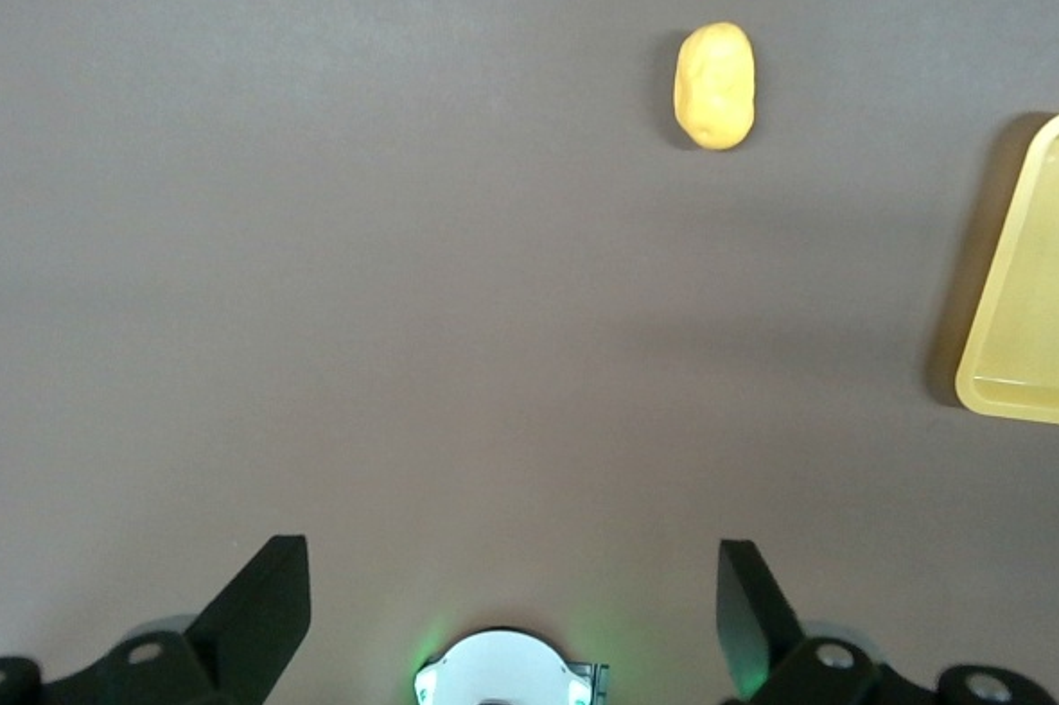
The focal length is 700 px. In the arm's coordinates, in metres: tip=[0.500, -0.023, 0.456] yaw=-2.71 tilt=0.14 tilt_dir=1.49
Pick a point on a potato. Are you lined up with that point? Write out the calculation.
Potato: at (717, 87)
Where the gripper would land: (581, 284)
Gap right in the picture ≈ 0.104 m
Gap up in the picture ≈ 0.157 m
Picture right, in the arm's axes = (cos(yaw), sin(yaw)) = (cos(-2.71), sin(-2.71)) = (-0.908, -0.418)
Picture up, in the arm's axes = (-sin(yaw), cos(yaw)) = (0.418, -0.908)
Move = gap right · picture right + gap up · picture up = 0.104 · (-0.908, -0.418) + 0.157 · (0.418, -0.908) = (-0.029, -0.186) m
Target = tip + move = (0.500, -0.023) + (-0.029, -0.186) = (0.471, -0.209) m
Distance to move = √((-0.029)² + (-0.186)²) = 0.188 m
Lined up (within 0.02 m)? 0.188 ≥ 0.02, so no
